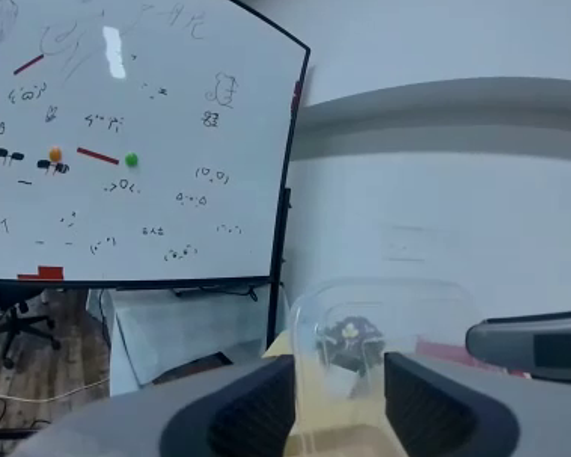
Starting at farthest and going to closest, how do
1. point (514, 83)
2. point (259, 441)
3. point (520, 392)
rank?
point (514, 83), point (259, 441), point (520, 392)

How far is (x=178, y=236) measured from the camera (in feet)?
1.948

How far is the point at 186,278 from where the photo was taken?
0.615 m

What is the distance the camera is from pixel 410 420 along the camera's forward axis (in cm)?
7.0

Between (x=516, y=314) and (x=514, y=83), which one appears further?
(x=516, y=314)

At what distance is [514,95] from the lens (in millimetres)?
361

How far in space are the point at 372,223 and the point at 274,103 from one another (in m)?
0.524

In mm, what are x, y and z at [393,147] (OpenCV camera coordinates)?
(362, -287, 694)

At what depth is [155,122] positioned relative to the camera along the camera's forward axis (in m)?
0.523

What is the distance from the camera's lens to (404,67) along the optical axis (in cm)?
52.6

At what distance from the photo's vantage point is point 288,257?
1034 mm

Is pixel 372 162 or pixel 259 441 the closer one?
pixel 259 441

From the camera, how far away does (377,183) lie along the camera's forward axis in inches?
28.83

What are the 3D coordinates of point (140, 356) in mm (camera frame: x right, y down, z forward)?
(-405, 334, 535)

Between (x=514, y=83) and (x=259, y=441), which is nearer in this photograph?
(x=259, y=441)

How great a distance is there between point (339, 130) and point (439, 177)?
45.7 cm

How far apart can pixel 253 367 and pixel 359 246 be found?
28.70 inches

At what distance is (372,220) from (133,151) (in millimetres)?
722

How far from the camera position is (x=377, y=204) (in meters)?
0.728

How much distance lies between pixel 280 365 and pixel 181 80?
68.8 centimetres

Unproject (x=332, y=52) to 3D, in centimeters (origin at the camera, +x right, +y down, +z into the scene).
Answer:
(14.9, -68.3, 73.9)

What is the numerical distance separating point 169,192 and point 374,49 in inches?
30.03

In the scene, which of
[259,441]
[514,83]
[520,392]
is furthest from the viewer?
[514,83]
